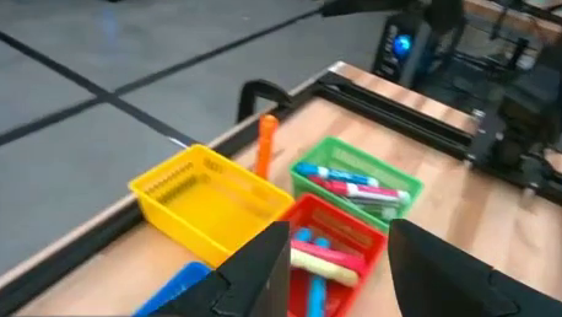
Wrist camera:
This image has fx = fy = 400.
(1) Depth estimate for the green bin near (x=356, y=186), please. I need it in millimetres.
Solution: Approximately 494 millimeters.
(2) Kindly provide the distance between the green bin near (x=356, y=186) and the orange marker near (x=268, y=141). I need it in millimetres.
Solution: Approximately 123 millimeters.
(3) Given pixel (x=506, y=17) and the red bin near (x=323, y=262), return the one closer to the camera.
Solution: The red bin near (x=323, y=262).
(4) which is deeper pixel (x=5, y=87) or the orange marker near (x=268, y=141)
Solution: Pixel (x=5, y=87).
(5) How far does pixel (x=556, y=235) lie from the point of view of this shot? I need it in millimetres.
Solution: Approximately 563 millimeters.
